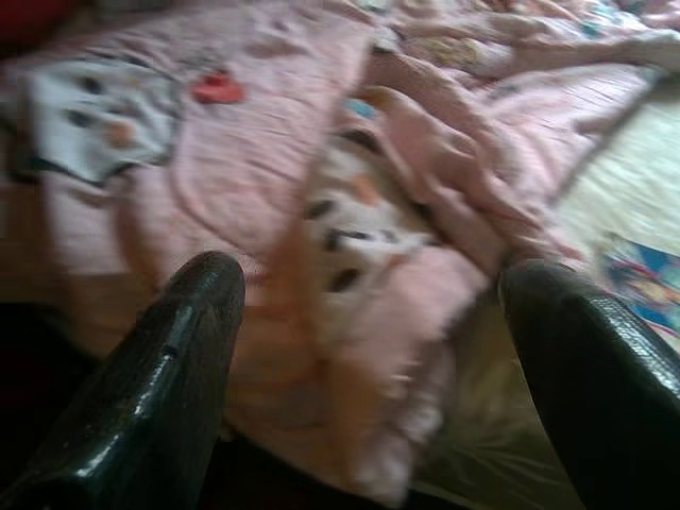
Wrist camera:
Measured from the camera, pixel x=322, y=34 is 62 centimetres away.
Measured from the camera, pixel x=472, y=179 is 33 centimetres away.
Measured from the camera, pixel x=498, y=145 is 40 centimetres away.
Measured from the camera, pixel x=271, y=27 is 57 centimetres away.
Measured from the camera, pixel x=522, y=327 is 9 centimetres away.
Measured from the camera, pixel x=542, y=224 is 33 centimetres away.
